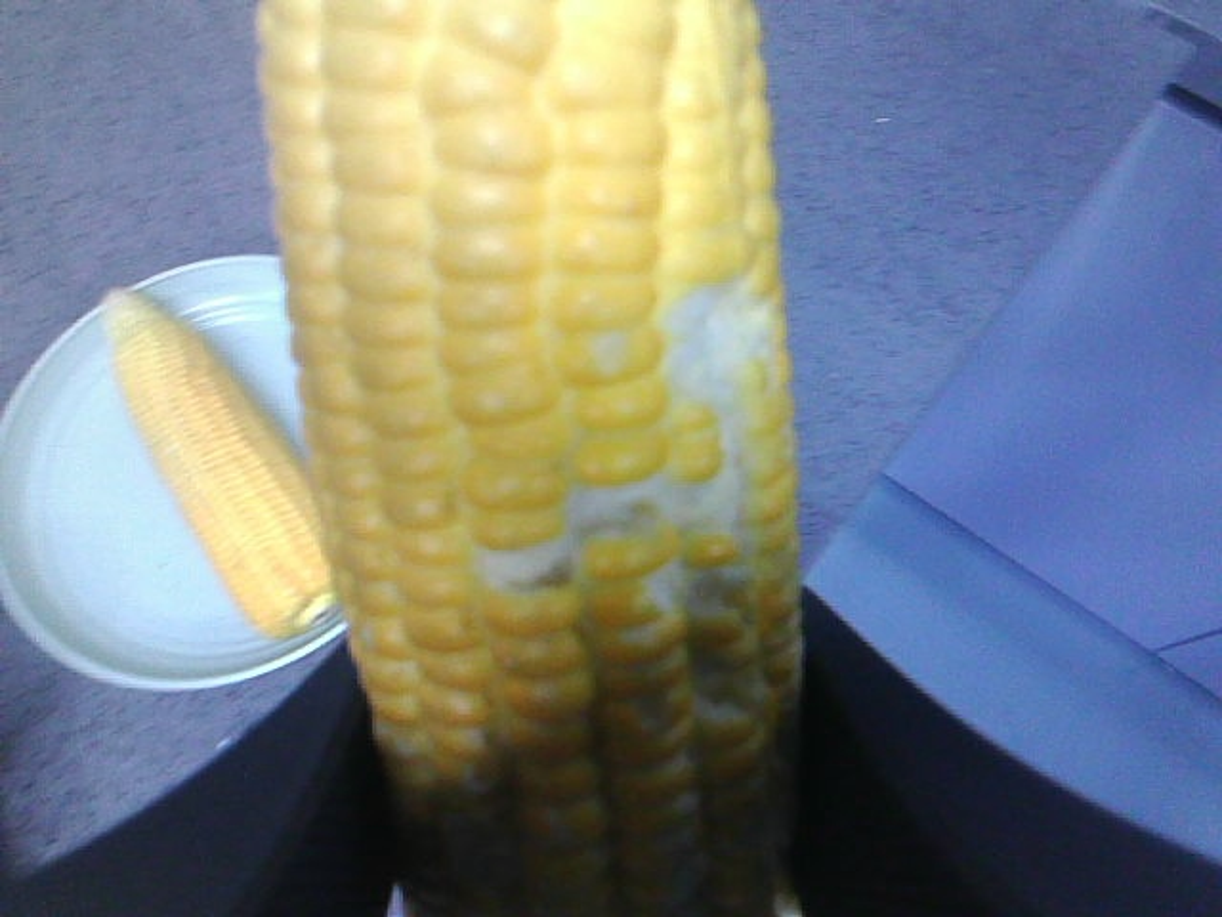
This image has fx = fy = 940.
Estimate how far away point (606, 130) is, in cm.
7.4
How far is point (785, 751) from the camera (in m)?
0.097
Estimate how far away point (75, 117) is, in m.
0.503
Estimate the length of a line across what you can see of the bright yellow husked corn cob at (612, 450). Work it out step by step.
Physical span ≈ 4.5 cm
Edges: (318, 472), (791, 438)
Span in the image = sqrt((791 - 318)^2 + (472 - 438)^2) = 474 px
